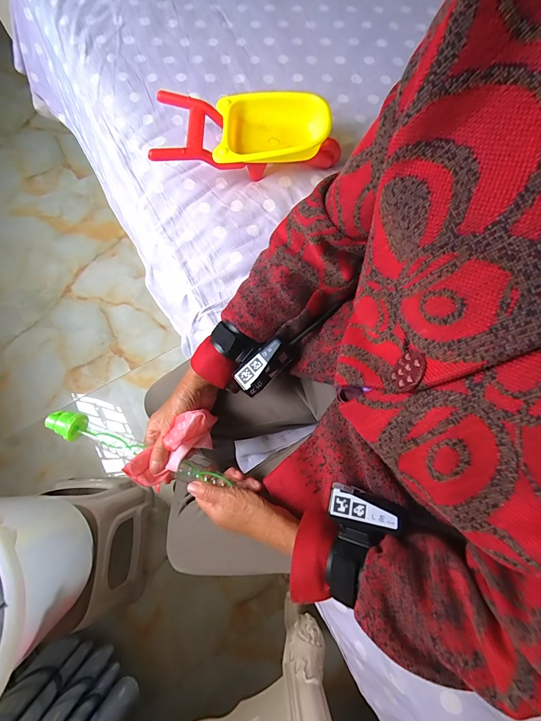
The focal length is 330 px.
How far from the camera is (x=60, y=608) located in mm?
532

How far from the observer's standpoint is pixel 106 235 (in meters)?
1.120

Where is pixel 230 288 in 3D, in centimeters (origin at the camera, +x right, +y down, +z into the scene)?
(-6.6, -11.8, 53.4)

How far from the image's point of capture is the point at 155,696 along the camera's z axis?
30.07 inches

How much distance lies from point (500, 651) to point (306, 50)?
91.5 centimetres

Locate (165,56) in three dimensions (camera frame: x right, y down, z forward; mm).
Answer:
(-204, -592, 634)

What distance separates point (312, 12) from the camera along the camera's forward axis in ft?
2.209

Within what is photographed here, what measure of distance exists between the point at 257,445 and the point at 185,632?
70.7 centimetres

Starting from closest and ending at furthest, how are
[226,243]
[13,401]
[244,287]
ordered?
1. [244,287]
2. [226,243]
3. [13,401]

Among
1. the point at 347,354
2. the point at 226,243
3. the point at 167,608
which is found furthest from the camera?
the point at 167,608

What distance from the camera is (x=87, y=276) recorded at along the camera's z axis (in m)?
1.075

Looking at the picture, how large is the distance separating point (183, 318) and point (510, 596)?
543 mm

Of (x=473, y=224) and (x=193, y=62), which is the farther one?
(x=193, y=62)

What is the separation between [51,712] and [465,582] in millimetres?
788

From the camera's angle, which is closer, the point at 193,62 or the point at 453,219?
the point at 453,219

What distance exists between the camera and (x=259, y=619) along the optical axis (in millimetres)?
831

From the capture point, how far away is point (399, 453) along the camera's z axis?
22.9cm

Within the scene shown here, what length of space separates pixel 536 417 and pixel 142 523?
91.1 cm

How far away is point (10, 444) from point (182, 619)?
67.7 cm

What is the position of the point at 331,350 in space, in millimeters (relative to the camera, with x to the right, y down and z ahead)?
(65, -11, 350)

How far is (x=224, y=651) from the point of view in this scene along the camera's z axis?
0.845 m

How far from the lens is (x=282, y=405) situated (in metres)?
0.418

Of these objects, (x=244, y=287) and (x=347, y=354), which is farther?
(x=244, y=287)
